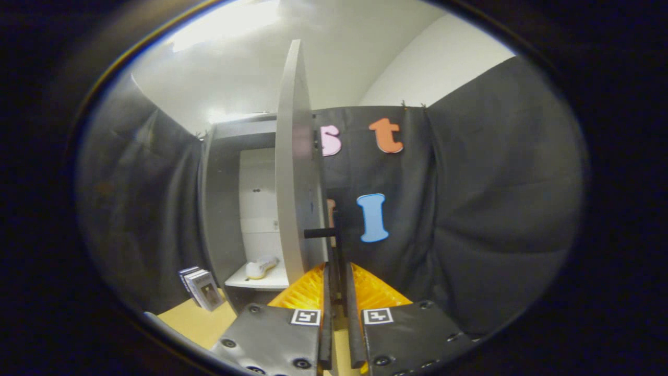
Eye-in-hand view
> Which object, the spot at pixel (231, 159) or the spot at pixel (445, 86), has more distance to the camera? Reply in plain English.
Of the spot at pixel (231, 159) and the spot at pixel (445, 86), the one sitting further away is the spot at pixel (445, 86).
